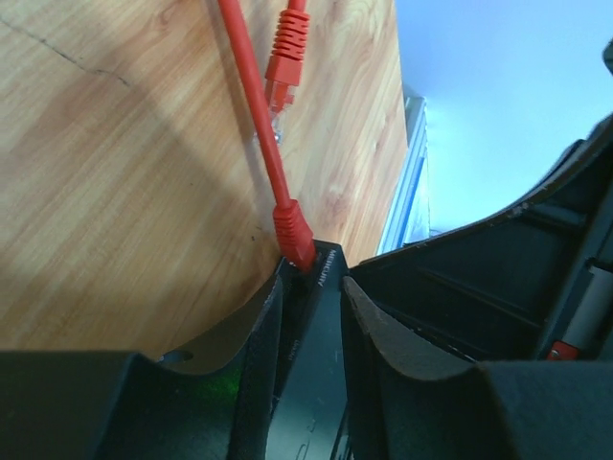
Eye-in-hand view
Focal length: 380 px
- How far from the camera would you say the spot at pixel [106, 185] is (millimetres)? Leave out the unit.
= 86
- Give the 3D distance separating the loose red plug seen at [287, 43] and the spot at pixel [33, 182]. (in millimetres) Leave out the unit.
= 83
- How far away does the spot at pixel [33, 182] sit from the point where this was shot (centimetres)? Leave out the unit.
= 7.2
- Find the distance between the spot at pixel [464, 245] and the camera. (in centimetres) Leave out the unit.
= 14.8
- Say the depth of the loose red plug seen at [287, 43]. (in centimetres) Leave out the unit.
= 11.9
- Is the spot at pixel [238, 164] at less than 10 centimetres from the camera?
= Nope.
